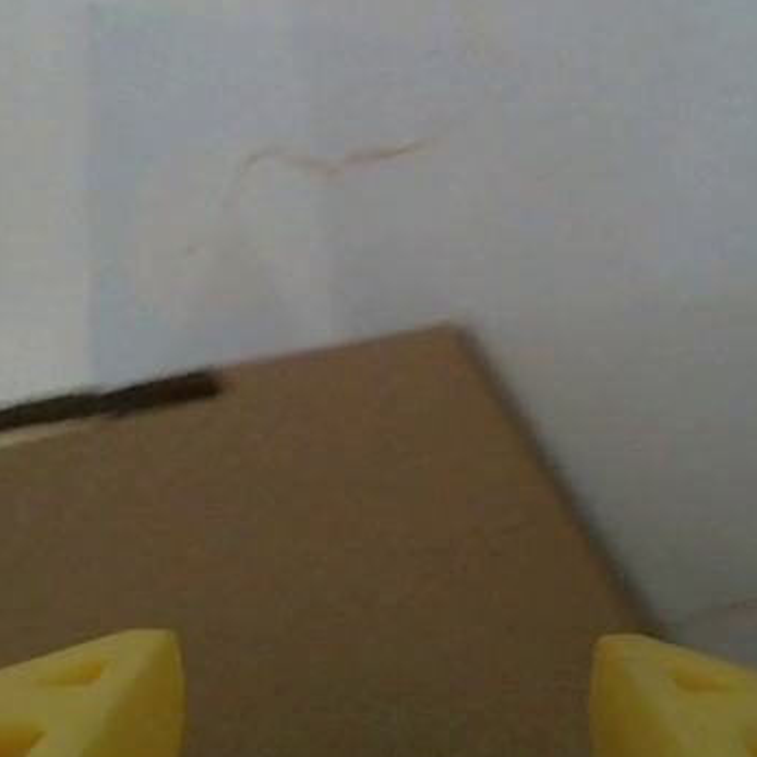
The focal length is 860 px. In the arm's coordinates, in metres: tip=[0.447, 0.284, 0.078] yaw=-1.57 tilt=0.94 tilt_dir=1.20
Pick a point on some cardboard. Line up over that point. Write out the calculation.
Cardboard: at (363, 550)
Going straight down, the gripper lands at: (706, 541)
Gap right in the image ≈ -0.028 m
Gap up in the image ≈ 0.000 m
Image right, in the arm's axes = (cos(yaw), sin(yaw)) = (cos(-1.57), sin(-1.57)) = (0.001, -1.000)
Image up, in the arm's axes = (-sin(yaw), cos(yaw)) = (1.000, 0.001)
Move = gap right × image right + gap up × image up = -0.028 × (0.001, -1.000) + 0.000 × (1.000, 0.001) = (0.000, 0.028) m
Target = tip + move = (0.447, 0.284) + (0.000, 0.028) = (0.447, 0.312) m
Length of the move = √(0.000² + 0.028²) = 0.028 m
Lined up before the move (within 0.02 m)? 0.028 ≥ 0.02, so no
